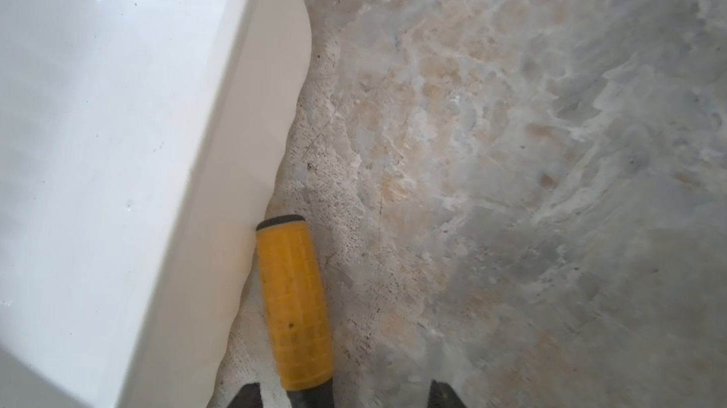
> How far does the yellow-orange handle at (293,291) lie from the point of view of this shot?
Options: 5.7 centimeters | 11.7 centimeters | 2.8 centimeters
11.7 centimeters
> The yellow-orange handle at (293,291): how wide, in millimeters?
21 millimeters
